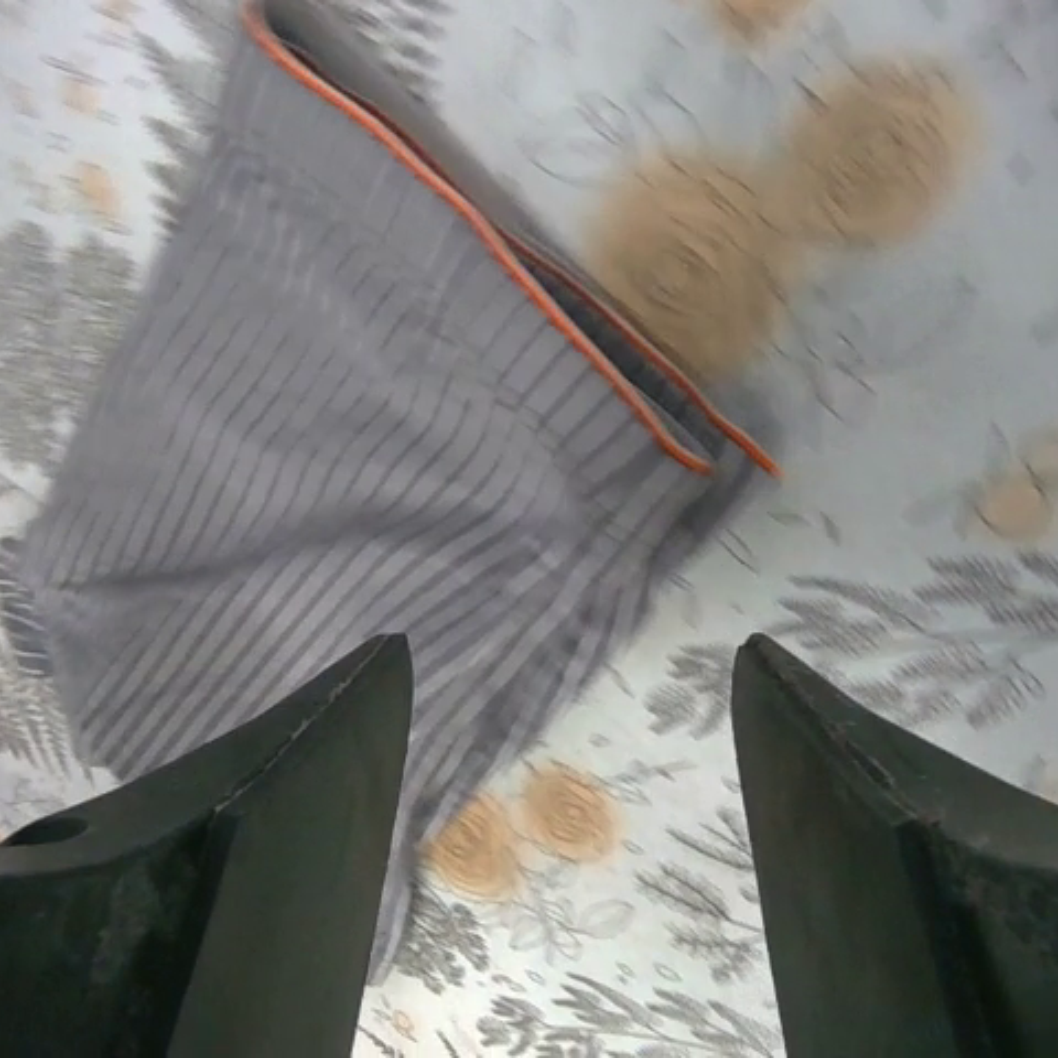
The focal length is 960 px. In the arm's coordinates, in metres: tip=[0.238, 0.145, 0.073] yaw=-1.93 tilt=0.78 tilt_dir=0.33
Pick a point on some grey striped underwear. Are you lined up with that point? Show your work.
Grey striped underwear: at (391, 450)
Where the gripper would land, going straight down: (741, 545)
Gap right in the picture ≈ -0.097 m
Gap up in the picture ≈ 0.011 m
Picture right, in the arm's axes = (cos(yaw), sin(yaw)) = (cos(-1.93), sin(-1.93)) = (-0.352, -0.936)
Picture up, in the arm's axes = (-sin(yaw), cos(yaw)) = (0.936, -0.352)
Move = gap right × picture right + gap up × picture up = -0.097 × (-0.352, -0.936) + 0.011 × (0.936, -0.352) = (0.044, 0.087) m
Target = tip + move = (0.238, 0.145) + (0.044, 0.087) = (0.282, 0.232) m
Length of the move = √(0.044² + 0.087²) = 0.097 m
Lined up (within 0.02 m)? 0.097 ≥ 0.02, so no
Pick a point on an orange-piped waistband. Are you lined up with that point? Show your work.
Orange-piped waistband: at (373, 122)
Where the gripper would land, going straight down: (741, 545)
Gap right in the picture ≈ -0.082 m
Gap up in the picture ≈ 0.088 m
Picture right, in the arm's axes = (cos(yaw), sin(yaw)) = (cos(-1.93), sin(-1.93)) = (-0.352, -0.936)
Picture up, in the arm's axes = (-sin(yaw), cos(yaw)) = (0.936, -0.352)
Move = gap right × picture right + gap up × picture up = -0.082 × (-0.352, -0.936) + 0.088 × (0.936, -0.352) = (0.111, 0.046) m
Target = tip + move = (0.238, 0.145) + (0.111, 0.046) = (0.349, 0.191) m
Length of the move = √(0.111² + 0.046²) = 0.120 m
Lined up (within 0.02 m)? 0.120 ≥ 0.02, so no
